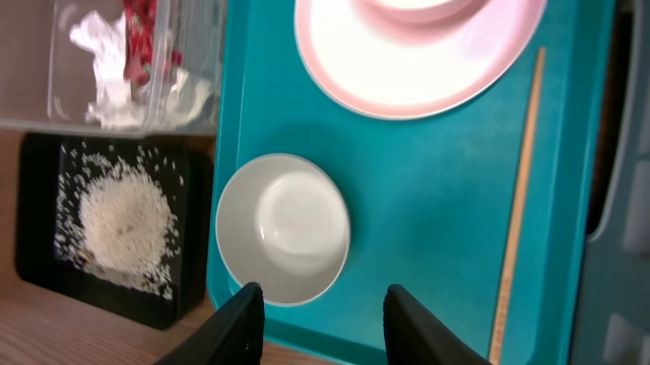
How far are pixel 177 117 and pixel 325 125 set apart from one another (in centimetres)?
12.7

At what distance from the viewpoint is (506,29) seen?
0.238 meters

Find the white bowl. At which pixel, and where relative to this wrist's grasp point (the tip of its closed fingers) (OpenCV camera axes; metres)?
(284, 228), offset (-0.035, 0.010, 0.215)

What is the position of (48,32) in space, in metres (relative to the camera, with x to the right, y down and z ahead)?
(-0.358, -0.194, 0.427)

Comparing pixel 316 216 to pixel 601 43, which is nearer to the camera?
pixel 601 43

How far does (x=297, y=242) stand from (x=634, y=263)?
0.231 m

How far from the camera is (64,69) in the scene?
42.3 centimetres

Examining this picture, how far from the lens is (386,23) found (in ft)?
0.899

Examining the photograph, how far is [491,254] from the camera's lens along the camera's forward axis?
0.817 feet

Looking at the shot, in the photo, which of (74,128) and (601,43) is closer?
(601,43)

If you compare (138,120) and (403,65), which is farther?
(138,120)

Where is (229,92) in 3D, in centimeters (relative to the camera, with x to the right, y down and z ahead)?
(-9.1, -8.6, 32.1)

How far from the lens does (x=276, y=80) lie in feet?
1.038

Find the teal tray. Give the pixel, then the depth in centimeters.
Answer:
[436,233], 26.4 centimeters

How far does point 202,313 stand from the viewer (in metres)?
0.352

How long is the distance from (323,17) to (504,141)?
7.21 inches

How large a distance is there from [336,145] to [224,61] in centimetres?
13.7

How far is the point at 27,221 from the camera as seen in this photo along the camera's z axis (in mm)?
416

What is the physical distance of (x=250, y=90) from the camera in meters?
0.326
